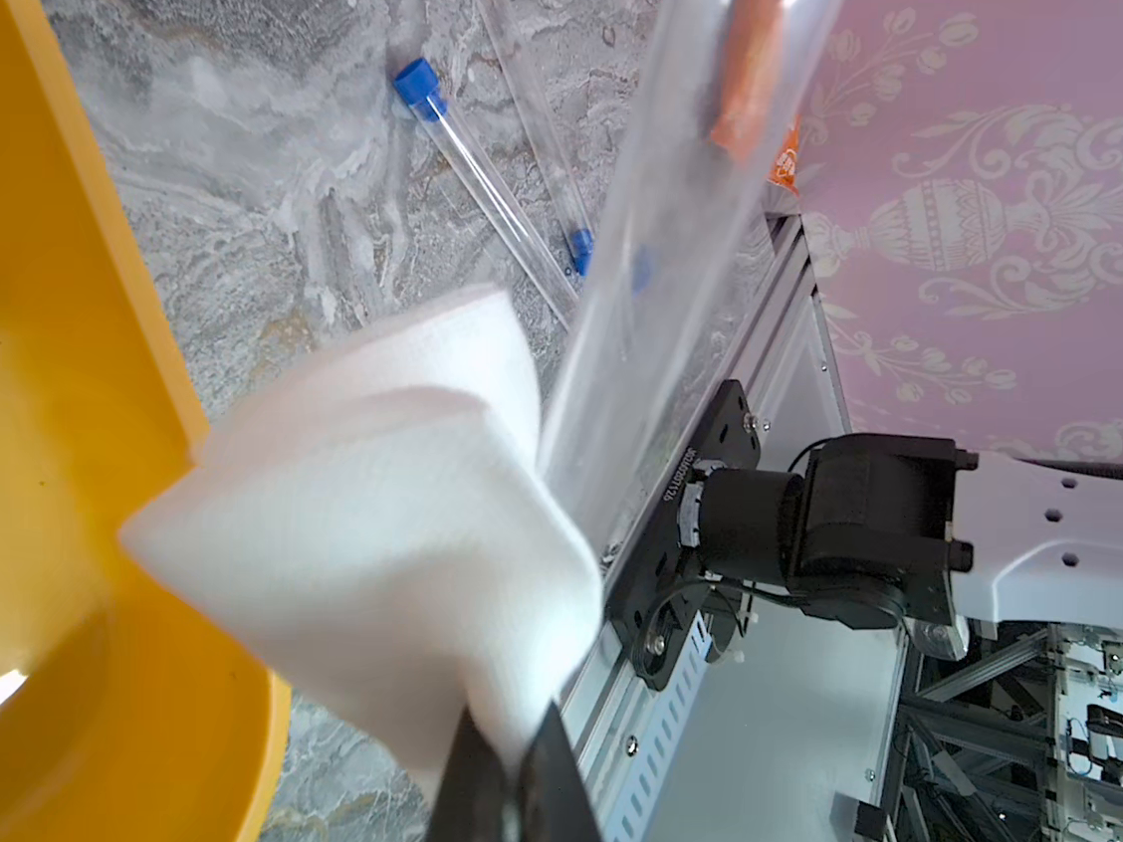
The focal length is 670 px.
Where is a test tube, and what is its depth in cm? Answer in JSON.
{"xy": [416, 85], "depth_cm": 25.8}
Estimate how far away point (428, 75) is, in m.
0.261
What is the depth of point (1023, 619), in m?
0.302
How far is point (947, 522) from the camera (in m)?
0.317
